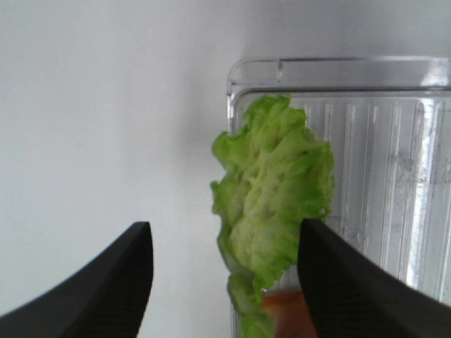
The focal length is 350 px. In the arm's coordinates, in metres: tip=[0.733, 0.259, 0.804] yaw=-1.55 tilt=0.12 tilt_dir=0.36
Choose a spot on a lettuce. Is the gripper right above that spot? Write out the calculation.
Lettuce: at (276, 184)
Where the gripper would land: (224, 245)
Gap right in the picture ~ 0.025 m
Gap up in the picture ~ 0.002 m
Picture right, in the arm's axes = (cos(yaw), sin(yaw)) = (cos(-1.55), sin(-1.55)) = (0.021, -1.000)
Picture up, in the arm's axes = (-sin(yaw), cos(yaw)) = (1.000, 0.021)
Move = gap right * picture right + gap up * picture up = 0.025 * (0.021, -1.000) + 0.002 * (1.000, 0.021) = (0.003, -0.025) m
Target = tip + move = (0.733, 0.259) + (0.003, -0.025) = (0.736, 0.234) m
Length of the move = sqrt(0.003**2 + (-0.025)**2) = 0.025 m
Lined up (within 0.02 m)? 0.025 >= 0.02, so no
